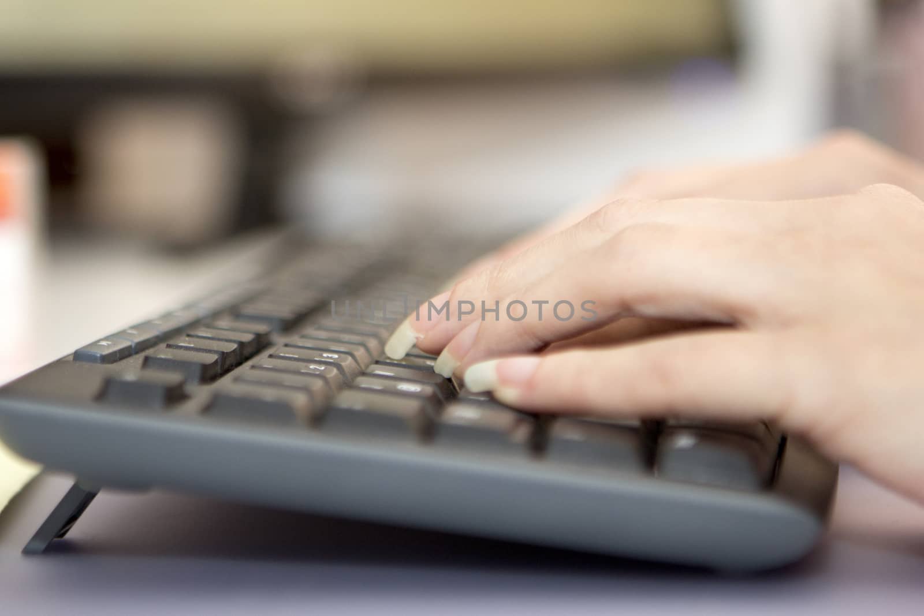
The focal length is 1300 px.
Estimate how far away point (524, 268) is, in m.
0.226
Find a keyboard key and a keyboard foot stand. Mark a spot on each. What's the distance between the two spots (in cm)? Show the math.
Keyboard key: pixel (714, 458), depth ~ 18.7 cm
Keyboard foot stand: pixel (61, 518), depth ~ 20.2 cm
Offset across the image ~ 10.0 cm
Depth offset = 20.2 - 18.7 = 1.5 cm
Straight-line distance = sqrt(offset across the image**2 + depth offset**2) = sqrt(10.0**2 + 1.5**2) = 10.1 cm
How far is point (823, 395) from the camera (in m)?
0.189
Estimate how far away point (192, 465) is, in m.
0.189
